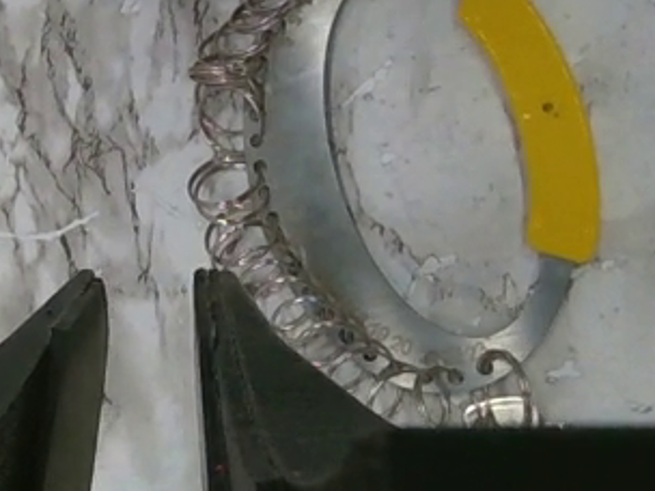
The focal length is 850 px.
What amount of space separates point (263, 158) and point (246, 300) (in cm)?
13.6

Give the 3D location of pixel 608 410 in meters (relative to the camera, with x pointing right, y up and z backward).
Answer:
(0.071, -0.042, -0.234)

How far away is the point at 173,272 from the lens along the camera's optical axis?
263 mm

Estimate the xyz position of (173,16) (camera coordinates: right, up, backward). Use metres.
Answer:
(-0.050, 0.075, -0.268)

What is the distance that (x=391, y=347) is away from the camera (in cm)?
24.7

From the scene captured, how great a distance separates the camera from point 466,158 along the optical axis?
0.803 feet

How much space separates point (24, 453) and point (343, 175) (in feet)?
0.60

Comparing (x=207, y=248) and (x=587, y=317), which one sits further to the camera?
(x=207, y=248)

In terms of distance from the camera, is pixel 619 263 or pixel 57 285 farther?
pixel 57 285

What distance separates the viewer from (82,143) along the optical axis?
27.3 centimetres

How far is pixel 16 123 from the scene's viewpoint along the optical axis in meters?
0.28

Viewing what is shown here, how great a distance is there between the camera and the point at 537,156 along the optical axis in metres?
0.24

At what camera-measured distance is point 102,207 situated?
10.65 inches

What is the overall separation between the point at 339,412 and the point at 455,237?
0.532 ft

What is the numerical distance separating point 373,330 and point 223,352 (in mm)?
146

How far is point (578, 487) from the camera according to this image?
35mm

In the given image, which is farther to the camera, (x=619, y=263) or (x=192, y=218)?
(x=192, y=218)

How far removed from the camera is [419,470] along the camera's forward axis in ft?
0.11

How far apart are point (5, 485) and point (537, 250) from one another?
0.615 ft

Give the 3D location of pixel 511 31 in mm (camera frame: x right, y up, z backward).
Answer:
(50, 59, -238)

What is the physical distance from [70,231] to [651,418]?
177 mm
